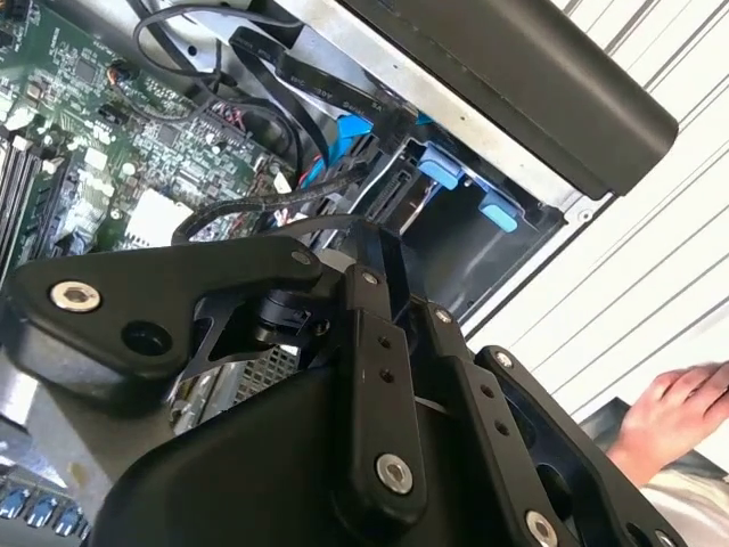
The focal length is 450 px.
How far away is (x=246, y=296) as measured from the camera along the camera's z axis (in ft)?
0.318

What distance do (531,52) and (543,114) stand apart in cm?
2.0

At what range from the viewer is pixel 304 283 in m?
0.109

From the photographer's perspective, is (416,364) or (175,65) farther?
(175,65)

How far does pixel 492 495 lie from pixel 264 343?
2.34 inches

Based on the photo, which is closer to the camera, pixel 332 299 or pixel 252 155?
pixel 332 299

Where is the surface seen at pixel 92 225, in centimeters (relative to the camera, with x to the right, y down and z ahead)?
(-20.7, -3.6, 34.2)

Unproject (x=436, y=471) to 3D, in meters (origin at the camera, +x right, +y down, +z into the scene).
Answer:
(0.013, 0.035, 0.079)

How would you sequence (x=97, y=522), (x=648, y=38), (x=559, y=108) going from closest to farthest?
(x=97, y=522), (x=559, y=108), (x=648, y=38)

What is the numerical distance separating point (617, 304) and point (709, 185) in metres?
0.116

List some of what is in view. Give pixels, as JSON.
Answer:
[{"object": "black wire", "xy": [275, 205]}]

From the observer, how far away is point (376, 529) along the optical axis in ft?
0.202

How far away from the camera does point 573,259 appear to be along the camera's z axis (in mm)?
368

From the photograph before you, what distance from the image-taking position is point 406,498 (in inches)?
2.49

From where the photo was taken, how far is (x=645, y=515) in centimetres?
8.4

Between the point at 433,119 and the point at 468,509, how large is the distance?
0.119m

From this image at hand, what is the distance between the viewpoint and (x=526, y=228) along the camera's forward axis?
0.190 metres

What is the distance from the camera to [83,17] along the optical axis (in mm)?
281
